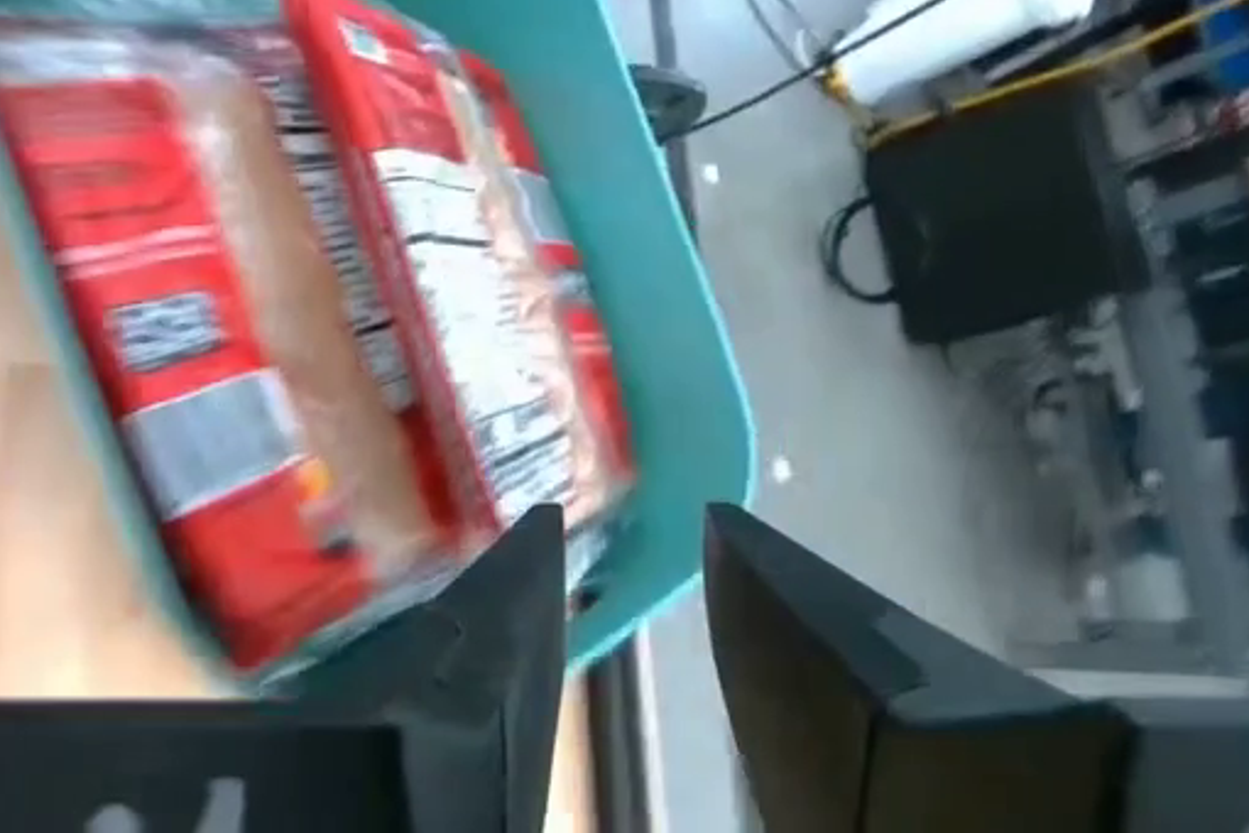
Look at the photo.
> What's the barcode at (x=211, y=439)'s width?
26 millimetres
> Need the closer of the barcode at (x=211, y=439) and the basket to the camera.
the barcode
